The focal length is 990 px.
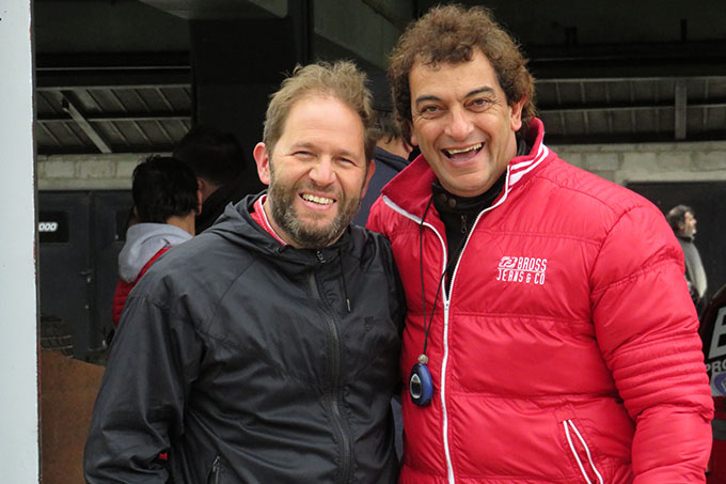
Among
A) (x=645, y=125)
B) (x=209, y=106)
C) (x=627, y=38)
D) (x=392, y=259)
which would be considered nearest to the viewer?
(x=392, y=259)

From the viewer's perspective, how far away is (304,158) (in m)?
1.86

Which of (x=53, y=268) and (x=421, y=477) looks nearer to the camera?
(x=421, y=477)

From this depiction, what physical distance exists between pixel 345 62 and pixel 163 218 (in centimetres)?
164

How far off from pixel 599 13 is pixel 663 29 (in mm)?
556

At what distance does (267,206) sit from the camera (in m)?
1.92

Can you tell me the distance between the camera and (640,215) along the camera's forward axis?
5.79 ft

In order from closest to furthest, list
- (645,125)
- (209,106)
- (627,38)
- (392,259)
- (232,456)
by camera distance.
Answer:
(232,456) → (392,259) → (209,106) → (627,38) → (645,125)

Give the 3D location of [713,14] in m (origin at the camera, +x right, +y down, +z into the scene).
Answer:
(2.81, -1.82, 7.89)

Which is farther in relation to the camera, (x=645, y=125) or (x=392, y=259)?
(x=645, y=125)

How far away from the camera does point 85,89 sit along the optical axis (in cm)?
971

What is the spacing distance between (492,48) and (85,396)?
6.13 feet

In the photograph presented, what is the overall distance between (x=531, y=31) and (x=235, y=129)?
3.41 meters

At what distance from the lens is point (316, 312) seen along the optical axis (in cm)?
180

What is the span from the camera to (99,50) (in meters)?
8.32

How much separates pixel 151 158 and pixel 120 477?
217 centimetres

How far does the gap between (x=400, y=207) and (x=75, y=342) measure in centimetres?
936

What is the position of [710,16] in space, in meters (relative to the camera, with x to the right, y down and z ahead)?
(2.77, -1.79, 7.84)

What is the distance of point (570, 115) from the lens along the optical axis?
33.7 ft

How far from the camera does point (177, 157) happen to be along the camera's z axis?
3.89 m

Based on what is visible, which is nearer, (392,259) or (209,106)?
(392,259)

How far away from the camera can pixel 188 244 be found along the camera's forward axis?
6.00ft

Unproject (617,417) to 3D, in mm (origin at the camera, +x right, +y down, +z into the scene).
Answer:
(460, 316, 1780)
